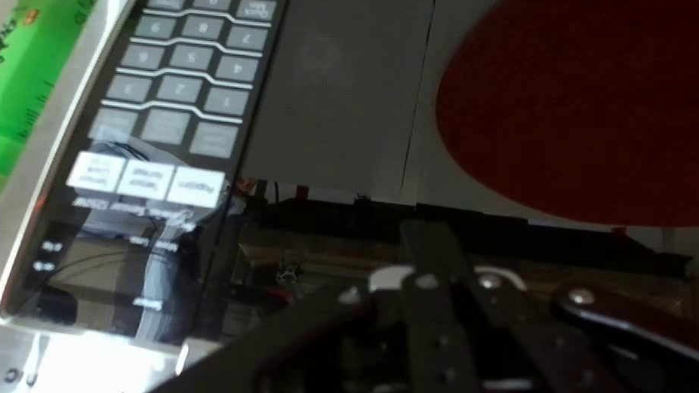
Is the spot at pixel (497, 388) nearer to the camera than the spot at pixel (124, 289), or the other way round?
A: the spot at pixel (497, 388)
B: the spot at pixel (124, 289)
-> A: the spot at pixel (497, 388)
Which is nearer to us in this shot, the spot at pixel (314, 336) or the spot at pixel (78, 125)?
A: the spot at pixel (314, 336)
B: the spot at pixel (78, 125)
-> A: the spot at pixel (314, 336)
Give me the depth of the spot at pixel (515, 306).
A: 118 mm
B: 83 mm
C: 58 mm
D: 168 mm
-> A: 118 mm
